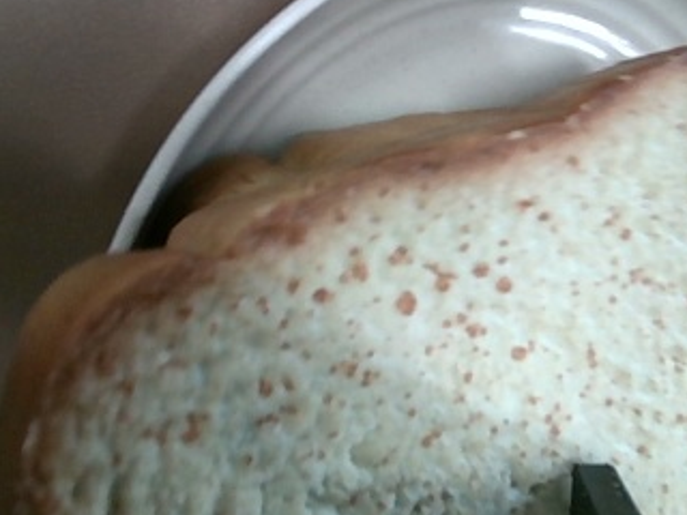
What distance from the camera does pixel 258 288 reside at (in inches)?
4.75

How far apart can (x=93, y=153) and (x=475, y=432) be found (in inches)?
3.52

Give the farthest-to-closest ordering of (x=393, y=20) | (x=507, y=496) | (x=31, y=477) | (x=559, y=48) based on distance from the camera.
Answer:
(x=559, y=48) → (x=393, y=20) → (x=507, y=496) → (x=31, y=477)

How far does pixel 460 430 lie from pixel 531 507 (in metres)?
0.022

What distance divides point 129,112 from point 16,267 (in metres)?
0.038

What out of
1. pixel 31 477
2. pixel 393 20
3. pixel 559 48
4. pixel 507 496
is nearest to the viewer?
pixel 31 477

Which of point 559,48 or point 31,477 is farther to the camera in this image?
point 559,48

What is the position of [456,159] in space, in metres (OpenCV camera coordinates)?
(0.018, -0.016, 0.134)

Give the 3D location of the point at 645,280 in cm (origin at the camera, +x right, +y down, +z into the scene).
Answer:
(5.6, 0.4, 15.4)

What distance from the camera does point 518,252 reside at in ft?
0.460

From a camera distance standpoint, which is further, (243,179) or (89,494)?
(243,179)

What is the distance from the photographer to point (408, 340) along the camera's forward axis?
132 mm

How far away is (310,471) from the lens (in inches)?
5.06

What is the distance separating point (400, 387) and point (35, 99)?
0.086 meters

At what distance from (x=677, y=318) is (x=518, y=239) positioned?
0.041 meters

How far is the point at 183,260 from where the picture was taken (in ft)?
0.388

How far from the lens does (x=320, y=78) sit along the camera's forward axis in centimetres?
16.7

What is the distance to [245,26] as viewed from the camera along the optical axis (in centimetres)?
16.6

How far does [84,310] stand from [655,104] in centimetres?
10.6

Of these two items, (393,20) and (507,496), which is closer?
(507,496)

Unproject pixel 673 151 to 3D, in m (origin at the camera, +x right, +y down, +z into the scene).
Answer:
(0.062, -0.020, 0.154)

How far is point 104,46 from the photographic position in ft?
0.514

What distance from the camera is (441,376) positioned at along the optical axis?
0.445 ft
